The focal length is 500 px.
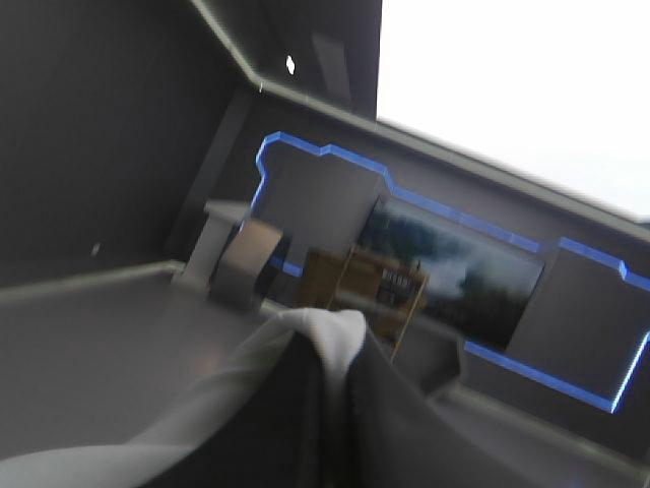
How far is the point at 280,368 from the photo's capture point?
93mm

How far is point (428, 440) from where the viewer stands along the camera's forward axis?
0.071 meters

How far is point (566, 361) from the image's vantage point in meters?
5.095

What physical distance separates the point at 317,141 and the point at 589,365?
11.924ft

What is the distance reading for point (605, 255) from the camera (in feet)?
16.853

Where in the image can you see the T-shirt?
[290, 329]

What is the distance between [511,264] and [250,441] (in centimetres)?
554.7

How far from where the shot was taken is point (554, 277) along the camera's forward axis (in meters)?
5.177

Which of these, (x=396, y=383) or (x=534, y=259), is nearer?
(x=396, y=383)

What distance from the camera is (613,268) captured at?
5121 millimetres

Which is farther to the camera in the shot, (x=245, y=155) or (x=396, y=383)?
(x=245, y=155)

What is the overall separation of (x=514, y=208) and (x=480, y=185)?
0.416 meters

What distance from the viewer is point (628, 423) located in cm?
495.7

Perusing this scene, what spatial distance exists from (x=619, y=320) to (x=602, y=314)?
16.3 centimetres

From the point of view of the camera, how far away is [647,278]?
508.4cm

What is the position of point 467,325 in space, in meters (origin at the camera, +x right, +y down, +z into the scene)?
(1.500, 1.096, 5.247)

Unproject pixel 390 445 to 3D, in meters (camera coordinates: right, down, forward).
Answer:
(0.009, 0.031, 0.069)
